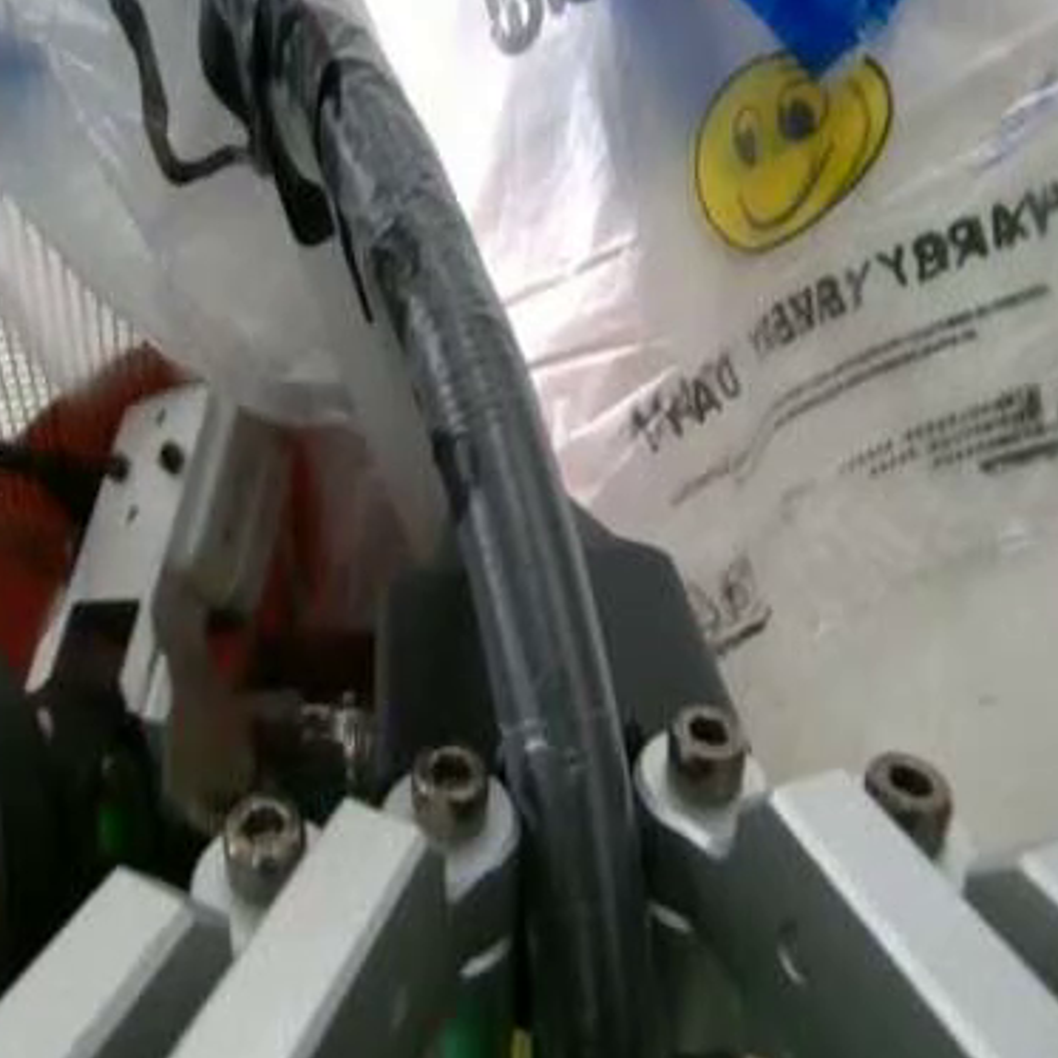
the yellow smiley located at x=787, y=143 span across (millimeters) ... 91
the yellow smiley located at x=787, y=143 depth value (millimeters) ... 394
